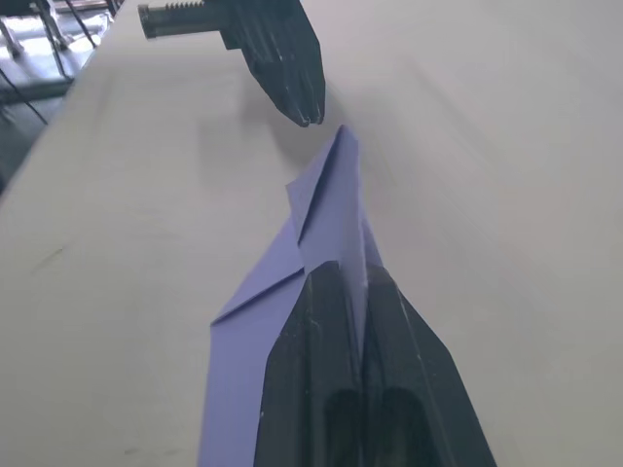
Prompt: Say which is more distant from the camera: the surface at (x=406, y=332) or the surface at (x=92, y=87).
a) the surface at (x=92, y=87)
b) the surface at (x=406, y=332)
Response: a

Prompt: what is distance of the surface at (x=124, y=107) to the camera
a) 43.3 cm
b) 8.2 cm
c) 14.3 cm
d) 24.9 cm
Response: d

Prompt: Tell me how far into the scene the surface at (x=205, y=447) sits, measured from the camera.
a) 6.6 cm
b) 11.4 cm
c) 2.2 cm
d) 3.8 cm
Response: b

